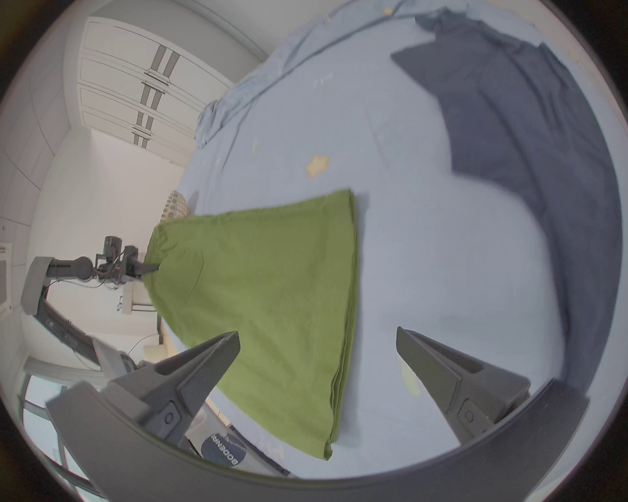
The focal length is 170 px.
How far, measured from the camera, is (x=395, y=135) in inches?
5.92

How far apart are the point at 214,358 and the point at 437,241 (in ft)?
0.536

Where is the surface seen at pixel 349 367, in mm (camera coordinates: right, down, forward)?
(33, 104, 132)

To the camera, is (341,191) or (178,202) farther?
(178,202)

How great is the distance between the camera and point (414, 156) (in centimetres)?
13.6

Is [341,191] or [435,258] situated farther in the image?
[341,191]

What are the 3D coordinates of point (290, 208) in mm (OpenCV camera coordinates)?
(-28, -55, 208)

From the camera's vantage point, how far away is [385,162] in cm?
15.3

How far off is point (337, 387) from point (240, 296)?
0.159 m

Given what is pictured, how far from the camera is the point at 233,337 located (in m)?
0.082

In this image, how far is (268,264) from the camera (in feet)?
0.649

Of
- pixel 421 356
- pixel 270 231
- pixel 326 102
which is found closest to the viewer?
pixel 421 356

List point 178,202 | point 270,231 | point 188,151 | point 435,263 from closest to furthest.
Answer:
point 435,263
point 270,231
point 178,202
point 188,151

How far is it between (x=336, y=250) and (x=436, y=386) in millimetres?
131

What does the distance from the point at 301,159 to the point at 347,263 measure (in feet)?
0.557

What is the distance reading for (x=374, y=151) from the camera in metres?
0.162

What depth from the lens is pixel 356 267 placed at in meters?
0.149

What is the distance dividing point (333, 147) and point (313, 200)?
80mm

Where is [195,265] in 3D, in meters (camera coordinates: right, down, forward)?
(-0.240, 0.028, 0.302)

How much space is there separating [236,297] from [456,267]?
0.247 metres

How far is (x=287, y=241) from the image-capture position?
0.193 m

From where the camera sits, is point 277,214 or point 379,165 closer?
point 379,165

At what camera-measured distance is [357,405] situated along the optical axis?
118 millimetres
